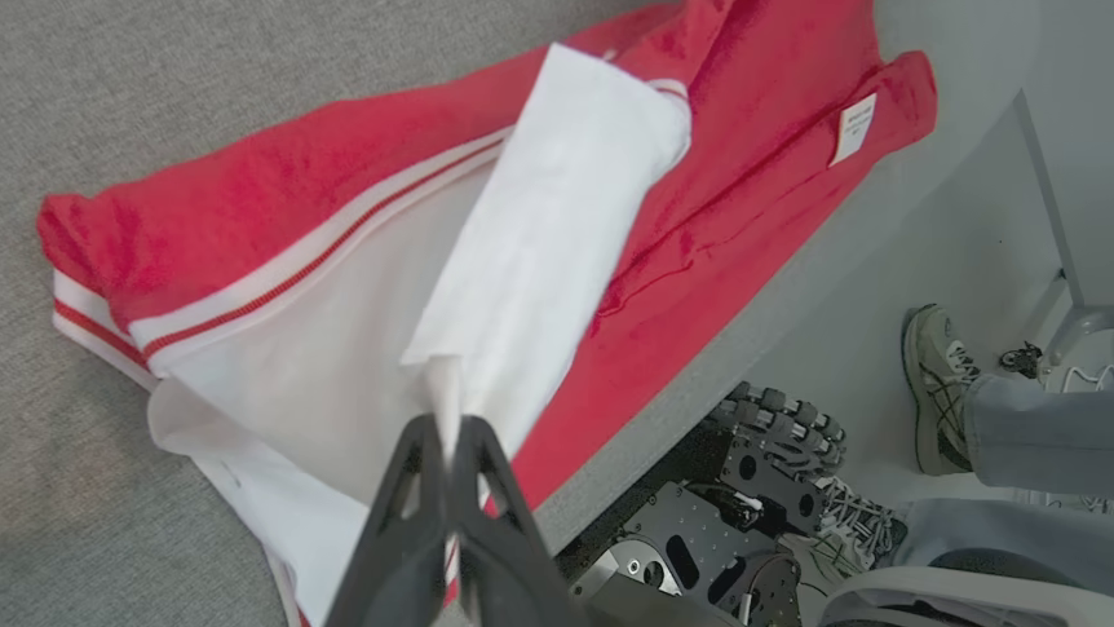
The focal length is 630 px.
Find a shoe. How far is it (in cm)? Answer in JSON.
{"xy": [937, 361], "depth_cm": 99.0}
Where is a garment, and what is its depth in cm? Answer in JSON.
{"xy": [185, 254], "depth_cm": 18.1}
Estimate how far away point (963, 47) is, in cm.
45.0
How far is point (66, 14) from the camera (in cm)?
17.8
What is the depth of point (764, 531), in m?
0.685
